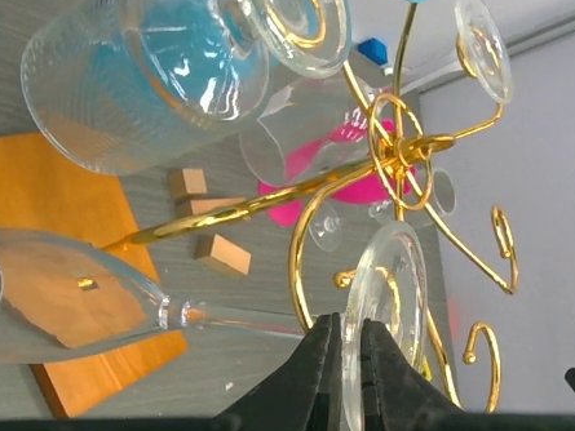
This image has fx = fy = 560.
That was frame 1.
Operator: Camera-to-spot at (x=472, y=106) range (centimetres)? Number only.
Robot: 102.2
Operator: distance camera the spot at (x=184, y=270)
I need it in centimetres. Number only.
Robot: 55.6
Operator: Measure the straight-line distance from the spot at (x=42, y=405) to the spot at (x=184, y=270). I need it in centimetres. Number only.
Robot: 17.6
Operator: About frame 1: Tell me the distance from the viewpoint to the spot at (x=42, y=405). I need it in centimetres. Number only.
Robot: 42.8
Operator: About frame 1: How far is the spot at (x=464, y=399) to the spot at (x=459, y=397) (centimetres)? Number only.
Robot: 1.0
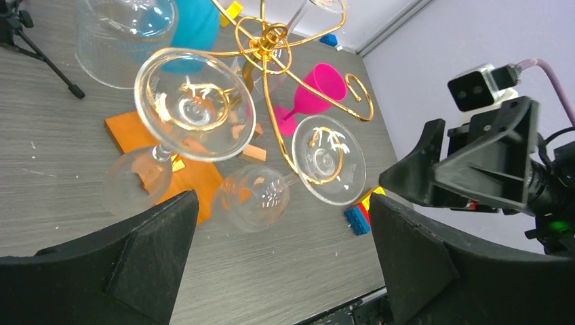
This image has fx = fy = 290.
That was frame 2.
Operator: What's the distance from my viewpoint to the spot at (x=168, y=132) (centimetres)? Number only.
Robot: 15.0
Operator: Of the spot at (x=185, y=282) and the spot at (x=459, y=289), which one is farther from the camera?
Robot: spot at (x=185, y=282)
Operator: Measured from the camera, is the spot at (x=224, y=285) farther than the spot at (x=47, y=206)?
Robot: yep
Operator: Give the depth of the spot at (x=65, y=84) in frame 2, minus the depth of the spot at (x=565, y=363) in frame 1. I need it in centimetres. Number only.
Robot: -39.3
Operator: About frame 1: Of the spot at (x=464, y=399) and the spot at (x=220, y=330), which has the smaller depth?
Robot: spot at (x=220, y=330)
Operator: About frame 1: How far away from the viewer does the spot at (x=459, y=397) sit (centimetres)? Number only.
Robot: 92.8
